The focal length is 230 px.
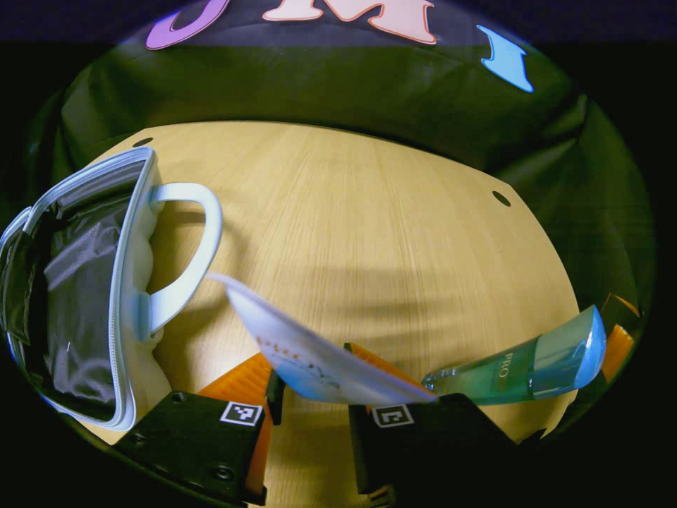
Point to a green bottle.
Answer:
(517, 367)

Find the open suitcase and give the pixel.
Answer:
(72,295)

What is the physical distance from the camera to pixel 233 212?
220 mm

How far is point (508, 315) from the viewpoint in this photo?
0.203m

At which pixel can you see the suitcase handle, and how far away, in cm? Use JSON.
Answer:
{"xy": [212, 226], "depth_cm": 13.5}

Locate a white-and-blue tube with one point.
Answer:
[298,353]

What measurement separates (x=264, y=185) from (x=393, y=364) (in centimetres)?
25.8

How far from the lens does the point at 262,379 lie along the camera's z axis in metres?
0.089

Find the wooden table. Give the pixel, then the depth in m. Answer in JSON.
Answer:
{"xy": [362, 233], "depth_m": 0.234}

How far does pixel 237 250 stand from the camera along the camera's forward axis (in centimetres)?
19.1

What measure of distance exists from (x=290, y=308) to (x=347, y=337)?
5.1cm

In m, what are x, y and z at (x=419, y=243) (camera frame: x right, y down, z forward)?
(0.091, -0.014, 0.243)

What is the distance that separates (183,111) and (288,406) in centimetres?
67.4

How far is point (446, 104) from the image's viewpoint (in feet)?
1.089

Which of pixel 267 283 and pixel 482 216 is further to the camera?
pixel 482 216

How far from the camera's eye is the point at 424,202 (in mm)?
303

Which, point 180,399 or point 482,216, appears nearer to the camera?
point 180,399

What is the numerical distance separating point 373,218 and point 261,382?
0.217m

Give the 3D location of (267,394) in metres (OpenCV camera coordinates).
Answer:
(-0.030, 0.070, 0.078)

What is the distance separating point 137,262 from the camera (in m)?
0.115

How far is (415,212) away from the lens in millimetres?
280

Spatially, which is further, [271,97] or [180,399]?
[271,97]
